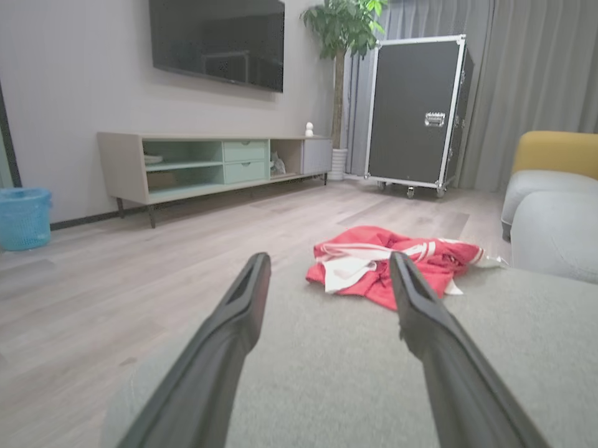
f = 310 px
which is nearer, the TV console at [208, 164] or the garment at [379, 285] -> the garment
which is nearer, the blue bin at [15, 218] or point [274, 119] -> the blue bin at [15, 218]
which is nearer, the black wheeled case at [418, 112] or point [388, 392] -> point [388, 392]
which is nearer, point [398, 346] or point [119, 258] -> point [398, 346]
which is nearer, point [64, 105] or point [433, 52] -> point [64, 105]
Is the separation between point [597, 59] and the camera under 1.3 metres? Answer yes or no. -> no
